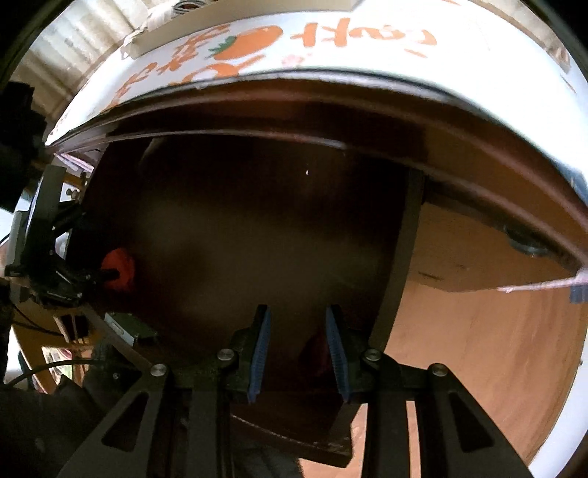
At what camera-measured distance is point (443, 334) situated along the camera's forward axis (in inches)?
24.72

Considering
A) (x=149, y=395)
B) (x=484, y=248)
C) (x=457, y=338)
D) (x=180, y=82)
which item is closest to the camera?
(x=149, y=395)

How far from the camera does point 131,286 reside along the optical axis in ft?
0.799

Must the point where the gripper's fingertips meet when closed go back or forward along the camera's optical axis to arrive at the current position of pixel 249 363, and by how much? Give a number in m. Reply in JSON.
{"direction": "back", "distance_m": 0.054}

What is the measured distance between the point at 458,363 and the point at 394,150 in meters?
0.850

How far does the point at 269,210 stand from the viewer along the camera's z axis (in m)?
0.234

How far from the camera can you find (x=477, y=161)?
78mm

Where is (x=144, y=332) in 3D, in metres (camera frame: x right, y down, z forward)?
(-0.146, 0.076, 0.171)

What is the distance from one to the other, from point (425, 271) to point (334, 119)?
49.8cm

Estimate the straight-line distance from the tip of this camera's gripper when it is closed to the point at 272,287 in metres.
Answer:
0.099

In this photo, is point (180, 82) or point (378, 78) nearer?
point (378, 78)

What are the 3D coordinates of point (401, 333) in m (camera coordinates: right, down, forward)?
(0.348, 0.265, 0.659)

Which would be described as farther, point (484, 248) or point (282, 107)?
point (484, 248)

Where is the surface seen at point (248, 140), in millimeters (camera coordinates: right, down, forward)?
(-62, -146, 263)

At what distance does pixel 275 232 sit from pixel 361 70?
0.176m

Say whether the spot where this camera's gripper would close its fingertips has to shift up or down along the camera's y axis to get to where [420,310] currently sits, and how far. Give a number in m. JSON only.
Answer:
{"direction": "down", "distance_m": 0.155}

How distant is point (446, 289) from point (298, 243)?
1.980 feet

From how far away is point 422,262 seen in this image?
16.20 inches

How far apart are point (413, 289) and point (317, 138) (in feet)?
2.293

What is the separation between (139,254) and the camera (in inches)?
10.28

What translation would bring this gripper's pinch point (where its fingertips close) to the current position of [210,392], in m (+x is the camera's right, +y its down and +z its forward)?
(-0.028, 0.007, -0.072)

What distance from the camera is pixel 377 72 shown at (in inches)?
2.72

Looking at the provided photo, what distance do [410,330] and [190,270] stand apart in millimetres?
693

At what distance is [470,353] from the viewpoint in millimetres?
588

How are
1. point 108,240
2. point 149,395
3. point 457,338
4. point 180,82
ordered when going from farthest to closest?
point 457,338 → point 108,240 → point 180,82 → point 149,395

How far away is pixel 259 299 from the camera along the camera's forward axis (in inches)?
8.85

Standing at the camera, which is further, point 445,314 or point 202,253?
point 445,314
